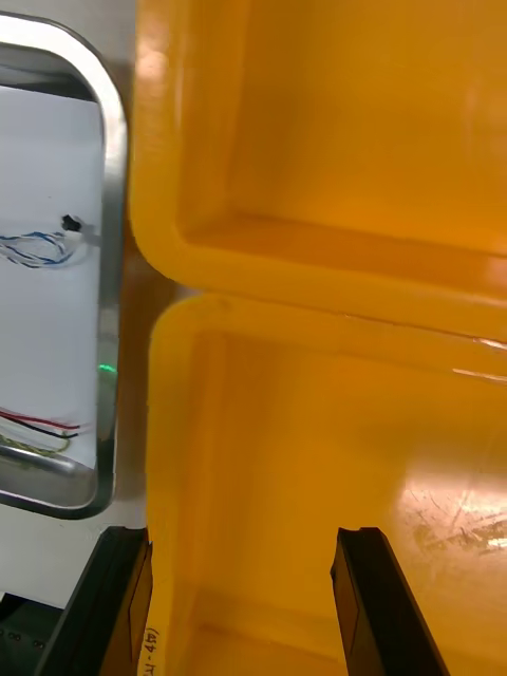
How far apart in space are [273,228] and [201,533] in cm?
20.8

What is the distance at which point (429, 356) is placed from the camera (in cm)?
14.3

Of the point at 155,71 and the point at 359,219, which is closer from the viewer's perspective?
the point at 155,71

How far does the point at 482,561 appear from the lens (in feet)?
0.825

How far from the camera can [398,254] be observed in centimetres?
17.0

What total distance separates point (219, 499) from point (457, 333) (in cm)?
18.8

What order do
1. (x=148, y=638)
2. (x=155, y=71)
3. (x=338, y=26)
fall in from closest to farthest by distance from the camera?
(x=155, y=71), (x=338, y=26), (x=148, y=638)

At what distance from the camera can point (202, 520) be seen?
0.274 m

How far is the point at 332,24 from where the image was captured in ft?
0.545

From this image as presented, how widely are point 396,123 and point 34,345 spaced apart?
0.732ft

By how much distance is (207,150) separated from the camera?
0.528 ft

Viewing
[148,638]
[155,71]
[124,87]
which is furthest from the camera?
[148,638]

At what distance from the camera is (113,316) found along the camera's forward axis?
0.197 meters

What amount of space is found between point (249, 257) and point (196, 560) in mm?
235

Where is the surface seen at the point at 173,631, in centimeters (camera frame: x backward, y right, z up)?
(-23.4, -4.0, -16.6)

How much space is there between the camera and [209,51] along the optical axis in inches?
5.66

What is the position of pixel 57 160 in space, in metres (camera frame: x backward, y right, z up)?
(-0.203, -0.092, 0.087)

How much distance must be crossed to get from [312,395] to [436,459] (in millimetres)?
79

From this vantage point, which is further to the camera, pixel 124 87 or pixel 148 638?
pixel 148 638

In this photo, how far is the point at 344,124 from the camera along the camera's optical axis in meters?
0.178

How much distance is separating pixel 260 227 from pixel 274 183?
26 mm

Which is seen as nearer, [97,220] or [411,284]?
[411,284]

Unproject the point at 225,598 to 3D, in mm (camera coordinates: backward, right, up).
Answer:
(-302, -14, -190)
